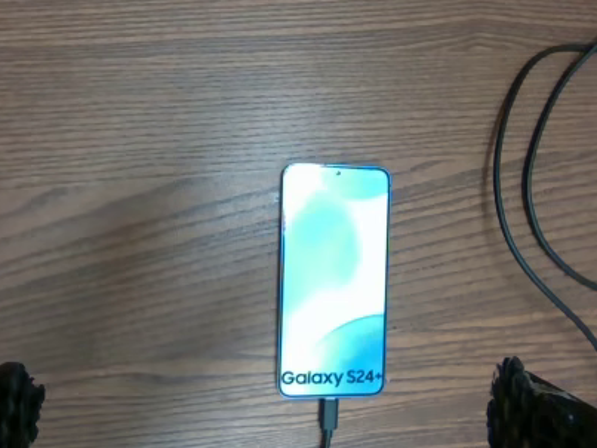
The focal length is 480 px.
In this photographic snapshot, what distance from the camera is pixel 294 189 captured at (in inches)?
12.80

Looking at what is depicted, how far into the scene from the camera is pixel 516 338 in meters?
0.370

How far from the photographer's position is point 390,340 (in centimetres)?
34.9

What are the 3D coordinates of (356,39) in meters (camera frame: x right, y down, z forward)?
(0.040, -0.130, 0.341)

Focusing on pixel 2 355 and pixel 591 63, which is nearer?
pixel 2 355

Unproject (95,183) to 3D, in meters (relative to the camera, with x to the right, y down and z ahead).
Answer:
(-0.132, -0.026, 0.305)

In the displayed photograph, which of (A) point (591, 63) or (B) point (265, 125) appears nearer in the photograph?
(B) point (265, 125)

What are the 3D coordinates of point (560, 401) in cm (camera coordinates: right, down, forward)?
(4.3, 2.9, 8.1)

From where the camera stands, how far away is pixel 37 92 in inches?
11.70

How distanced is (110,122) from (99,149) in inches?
0.74

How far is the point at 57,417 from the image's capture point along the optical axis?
0.302 metres

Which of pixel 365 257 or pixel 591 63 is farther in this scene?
pixel 591 63

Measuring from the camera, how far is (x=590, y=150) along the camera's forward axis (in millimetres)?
382

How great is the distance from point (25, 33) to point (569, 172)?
398mm

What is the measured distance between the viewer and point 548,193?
37.4cm

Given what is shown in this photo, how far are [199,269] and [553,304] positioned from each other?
0.877 ft

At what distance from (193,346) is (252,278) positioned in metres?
0.060

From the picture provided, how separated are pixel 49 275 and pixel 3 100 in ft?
0.378

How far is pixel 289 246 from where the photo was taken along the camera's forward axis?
32.5 cm

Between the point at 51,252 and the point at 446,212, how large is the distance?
0.274 metres

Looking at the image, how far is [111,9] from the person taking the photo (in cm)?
30.6
